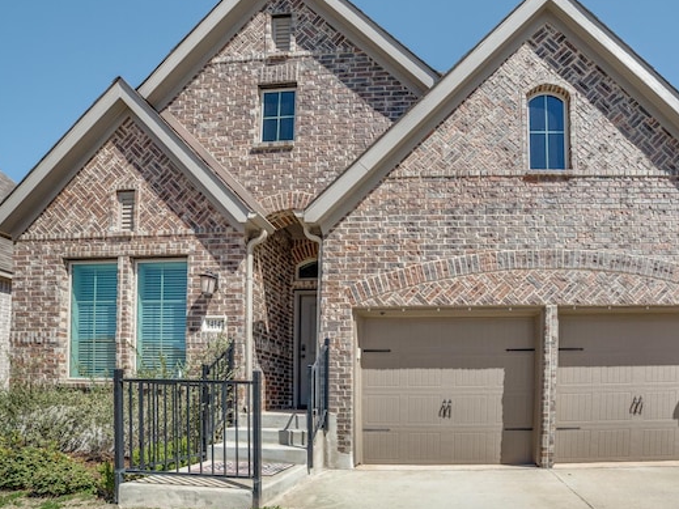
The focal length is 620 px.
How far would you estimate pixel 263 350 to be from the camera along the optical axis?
10.1m

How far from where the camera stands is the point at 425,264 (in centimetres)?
869

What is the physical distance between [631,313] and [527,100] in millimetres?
3437

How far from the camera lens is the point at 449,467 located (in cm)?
856

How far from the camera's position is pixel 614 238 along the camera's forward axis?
8.54 meters

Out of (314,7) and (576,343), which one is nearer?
(576,343)

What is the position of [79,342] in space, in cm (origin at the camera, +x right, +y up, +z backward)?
(-412, -139, -996)

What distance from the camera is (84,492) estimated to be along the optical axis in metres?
6.98

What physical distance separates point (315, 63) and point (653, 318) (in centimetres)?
710

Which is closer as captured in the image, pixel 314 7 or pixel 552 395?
pixel 552 395

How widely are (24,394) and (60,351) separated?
103 centimetres

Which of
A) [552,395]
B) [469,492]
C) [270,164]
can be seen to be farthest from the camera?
[270,164]

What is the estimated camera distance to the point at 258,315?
991 cm

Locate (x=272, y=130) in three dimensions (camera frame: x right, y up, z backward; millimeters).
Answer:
(-1218, 2278, -11385)

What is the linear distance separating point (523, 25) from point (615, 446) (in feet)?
20.4

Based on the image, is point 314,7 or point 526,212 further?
point 314,7

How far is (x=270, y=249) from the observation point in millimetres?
10559

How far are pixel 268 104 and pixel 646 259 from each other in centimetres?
693

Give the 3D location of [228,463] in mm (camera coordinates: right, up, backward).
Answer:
(-1362, -2571, -7615)

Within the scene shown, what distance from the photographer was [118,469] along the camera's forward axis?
6658 mm

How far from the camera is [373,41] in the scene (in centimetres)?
1092

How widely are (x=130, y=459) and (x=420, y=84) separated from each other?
24.6ft

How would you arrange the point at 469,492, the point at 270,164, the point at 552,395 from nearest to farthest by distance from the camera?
the point at 469,492 < the point at 552,395 < the point at 270,164
